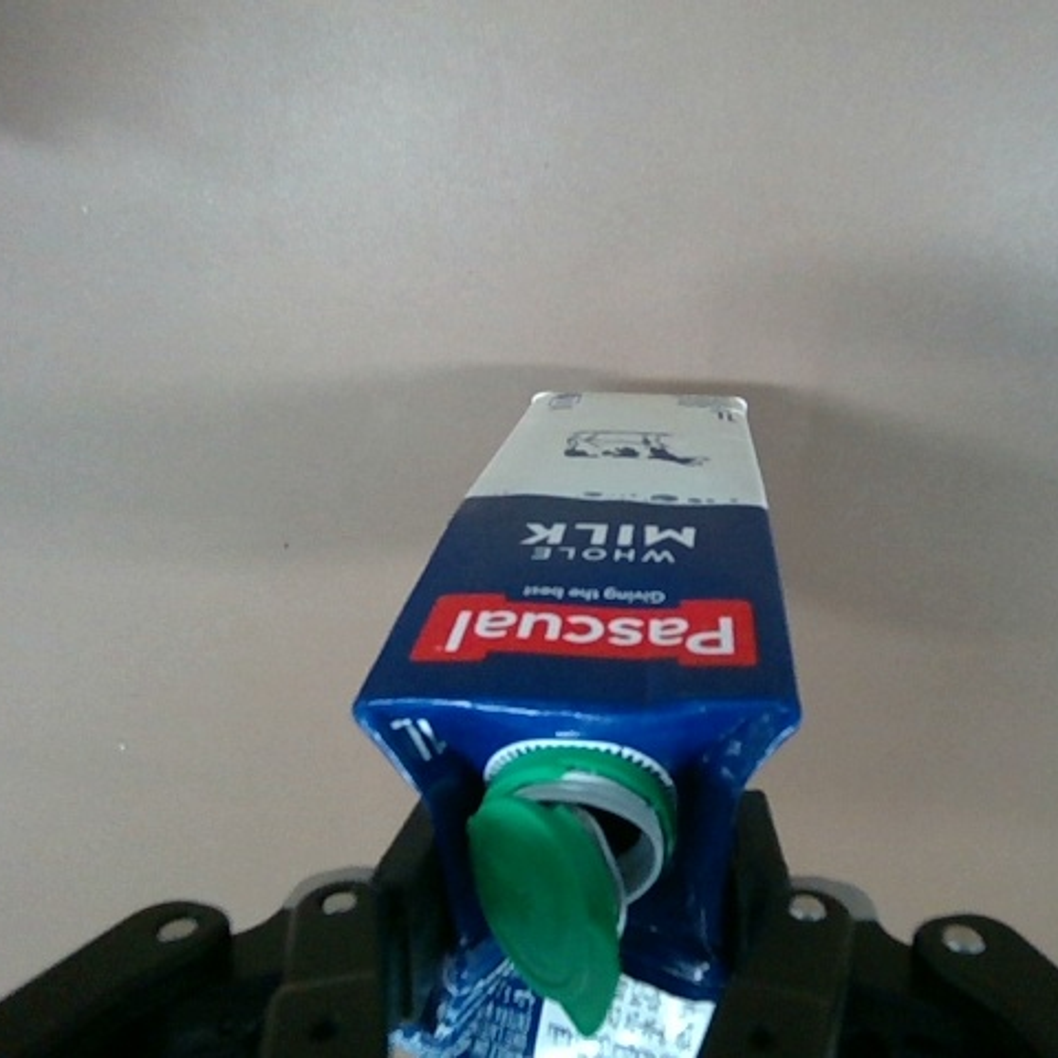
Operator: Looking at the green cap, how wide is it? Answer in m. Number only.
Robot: 0.024
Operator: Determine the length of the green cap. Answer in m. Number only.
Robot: 0.035
